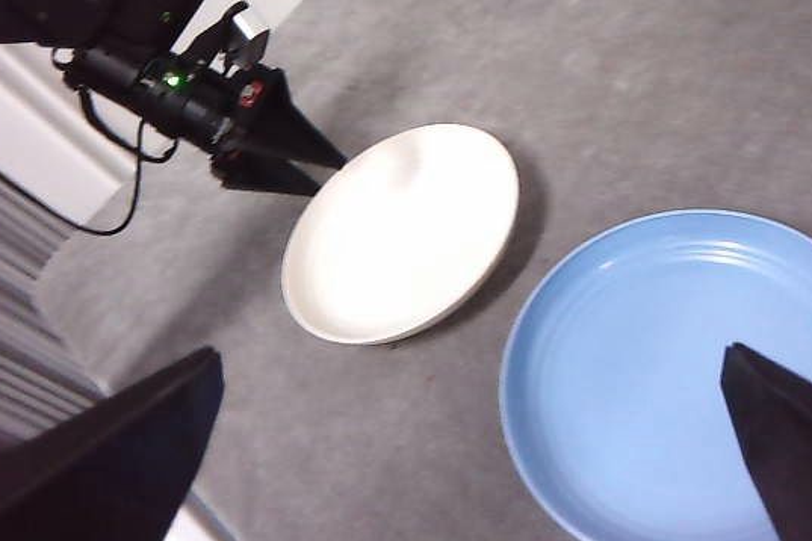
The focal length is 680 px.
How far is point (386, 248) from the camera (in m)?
0.532
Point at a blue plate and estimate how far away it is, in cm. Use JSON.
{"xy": [702, 378], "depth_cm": 36.8}
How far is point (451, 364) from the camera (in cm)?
44.7
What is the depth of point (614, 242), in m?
0.423
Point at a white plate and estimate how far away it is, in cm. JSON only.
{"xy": [402, 230], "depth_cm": 53.7}
